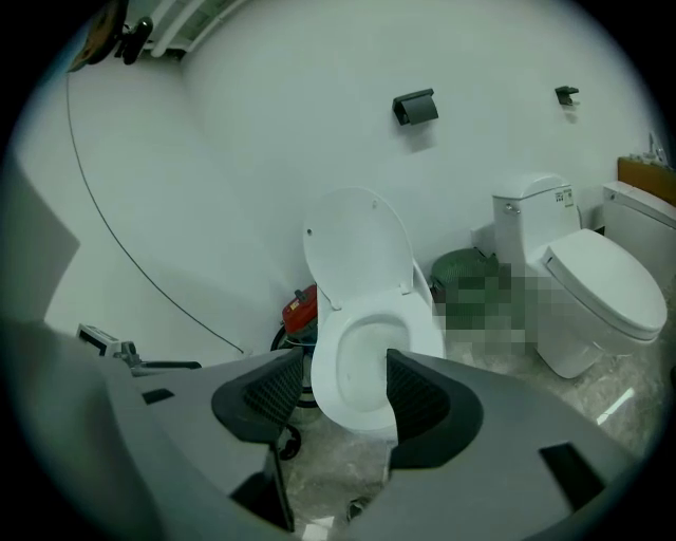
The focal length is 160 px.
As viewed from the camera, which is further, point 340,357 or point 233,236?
point 233,236

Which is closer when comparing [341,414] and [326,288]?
[341,414]

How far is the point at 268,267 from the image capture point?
1069 millimetres

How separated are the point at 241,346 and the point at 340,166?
3.443ft

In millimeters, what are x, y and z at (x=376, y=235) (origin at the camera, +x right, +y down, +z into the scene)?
(123, -124, 517)

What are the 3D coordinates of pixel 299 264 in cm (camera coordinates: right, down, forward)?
(-27.7, -5.2, 107.9)

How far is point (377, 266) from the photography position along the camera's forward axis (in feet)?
1.801

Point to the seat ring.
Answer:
[327, 370]

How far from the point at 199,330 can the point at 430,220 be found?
4.030 feet

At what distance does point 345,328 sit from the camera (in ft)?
1.731

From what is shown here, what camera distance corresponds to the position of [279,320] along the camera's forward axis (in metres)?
1.015

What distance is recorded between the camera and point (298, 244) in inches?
39.39

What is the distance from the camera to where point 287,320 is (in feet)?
2.563

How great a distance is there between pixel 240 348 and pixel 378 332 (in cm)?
69.0

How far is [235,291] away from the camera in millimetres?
778

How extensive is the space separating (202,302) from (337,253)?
2.160ft

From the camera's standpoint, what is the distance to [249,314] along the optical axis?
82.4 centimetres

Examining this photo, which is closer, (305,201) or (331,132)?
(331,132)
